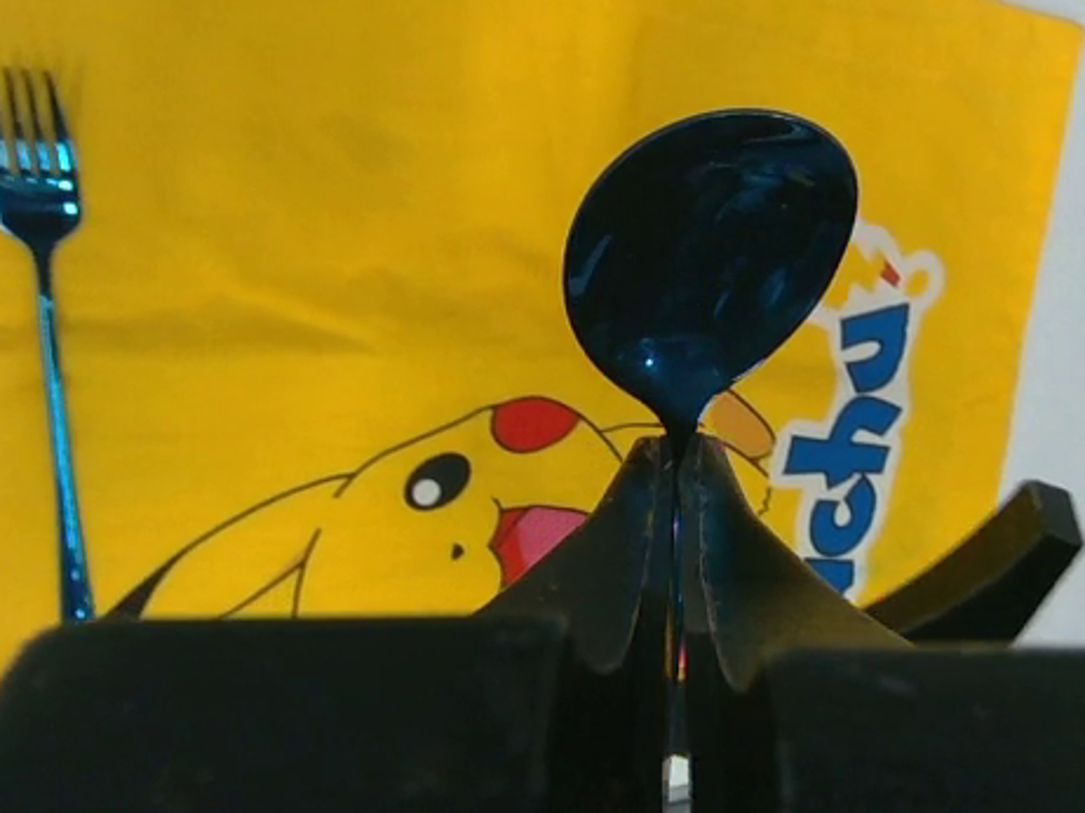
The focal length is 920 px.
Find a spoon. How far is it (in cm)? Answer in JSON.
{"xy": [710, 238], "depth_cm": 13.2}
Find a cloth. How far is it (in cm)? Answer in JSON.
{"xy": [355, 55], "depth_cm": 33.1}
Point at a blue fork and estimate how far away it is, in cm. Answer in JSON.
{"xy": [36, 179], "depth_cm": 29.4}
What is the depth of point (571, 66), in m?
0.370
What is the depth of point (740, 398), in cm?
44.2
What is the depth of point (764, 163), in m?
0.130
